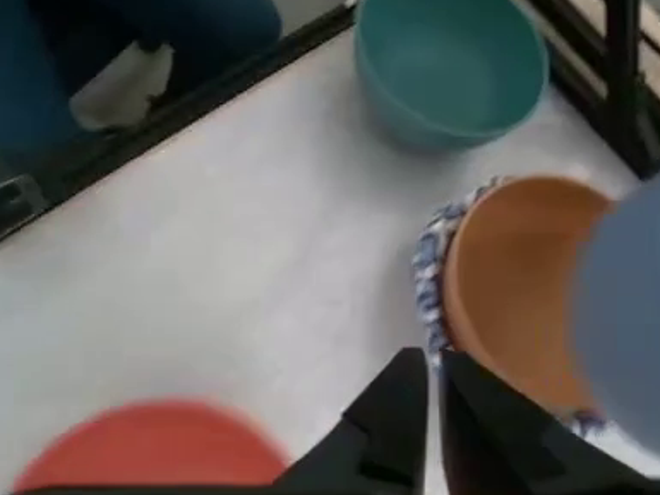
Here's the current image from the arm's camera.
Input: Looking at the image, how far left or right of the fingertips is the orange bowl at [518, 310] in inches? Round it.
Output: Right by 4 inches
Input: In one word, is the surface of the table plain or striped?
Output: Plain.
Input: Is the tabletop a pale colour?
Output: Yes, the tabletop is a whitish colour.
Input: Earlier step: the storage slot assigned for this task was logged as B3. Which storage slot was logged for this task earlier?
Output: The storage slot logged earlier was B3.
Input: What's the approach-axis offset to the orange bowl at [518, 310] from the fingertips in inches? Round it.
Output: 11 inches
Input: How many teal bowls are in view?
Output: Just one.
